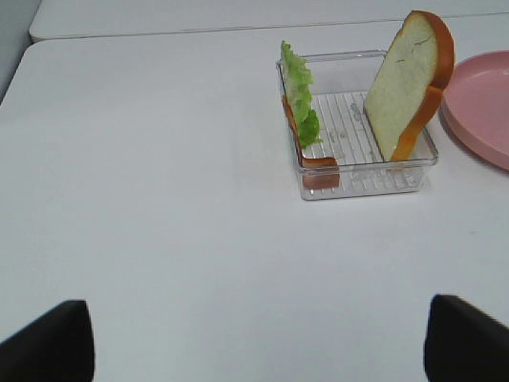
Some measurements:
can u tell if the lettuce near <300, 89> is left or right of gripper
right
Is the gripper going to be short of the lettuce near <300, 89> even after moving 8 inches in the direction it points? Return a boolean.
True
